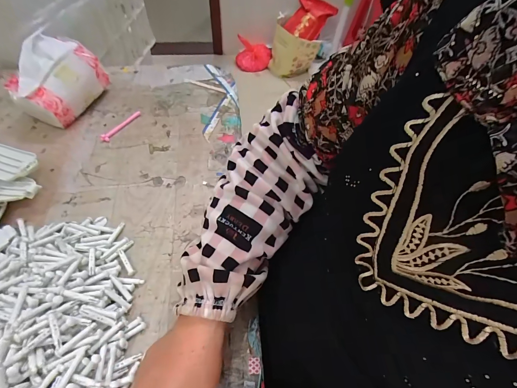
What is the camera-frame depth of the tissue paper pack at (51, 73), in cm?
45.0
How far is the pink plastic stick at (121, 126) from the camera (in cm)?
46.3
